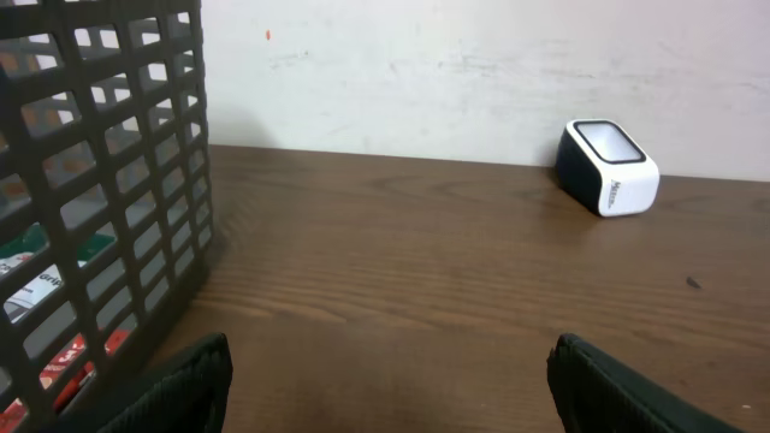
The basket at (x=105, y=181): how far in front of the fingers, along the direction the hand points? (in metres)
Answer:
0.127
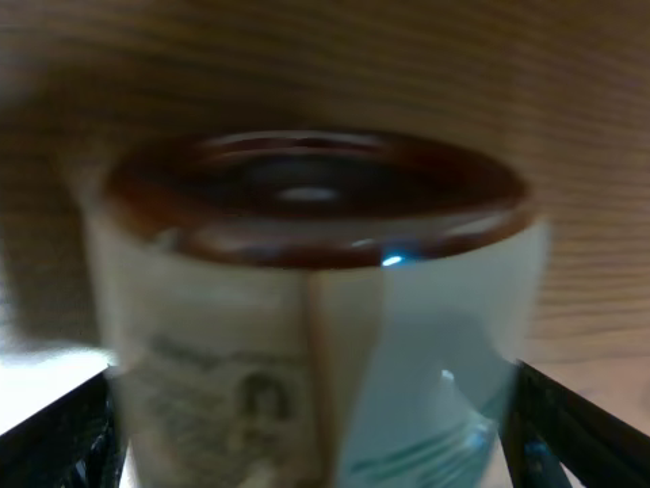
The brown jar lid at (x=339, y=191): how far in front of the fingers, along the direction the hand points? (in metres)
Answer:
0.037
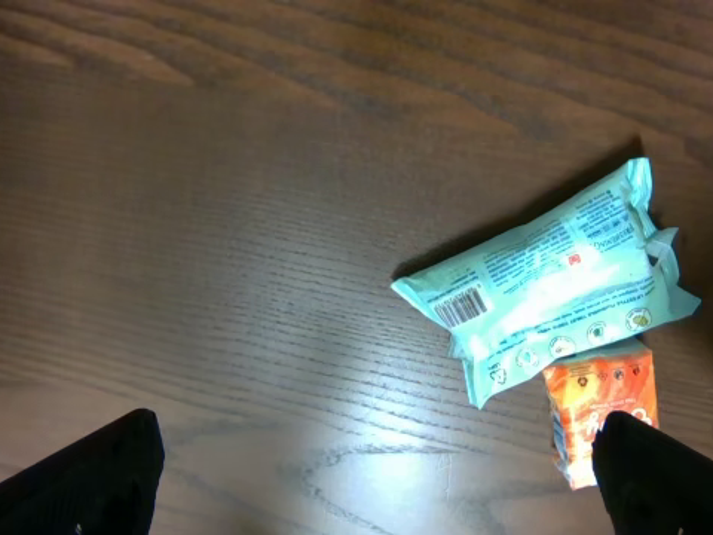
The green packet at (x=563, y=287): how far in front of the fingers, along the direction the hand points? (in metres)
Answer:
0.131
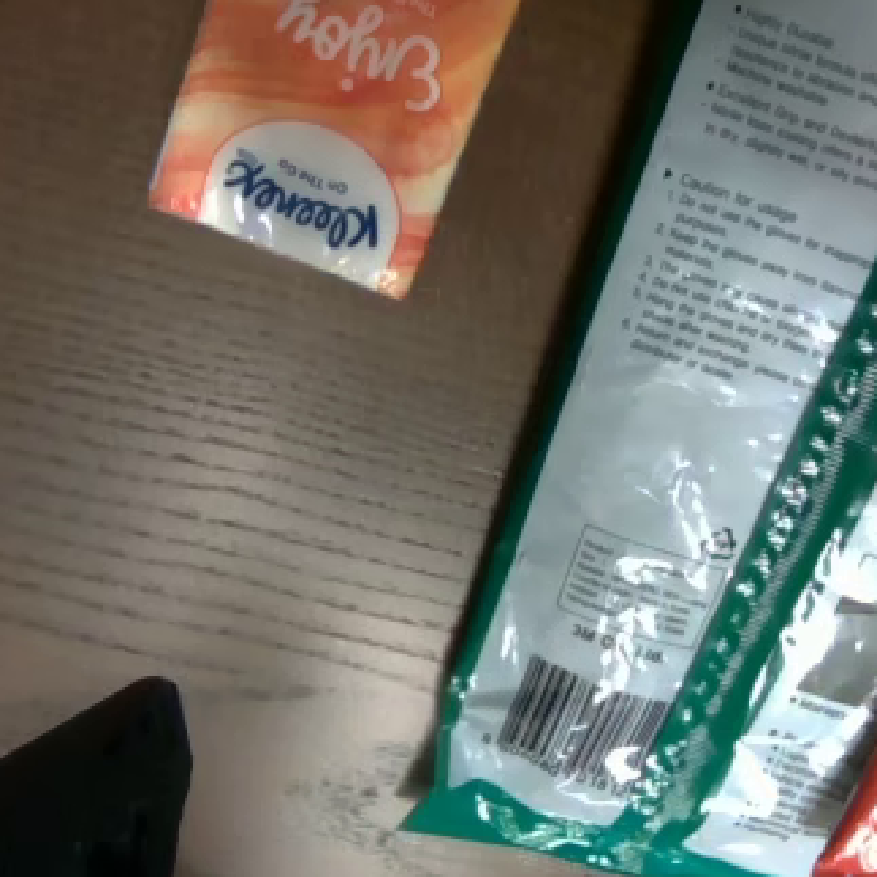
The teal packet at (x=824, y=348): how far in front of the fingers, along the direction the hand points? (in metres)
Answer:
0.103
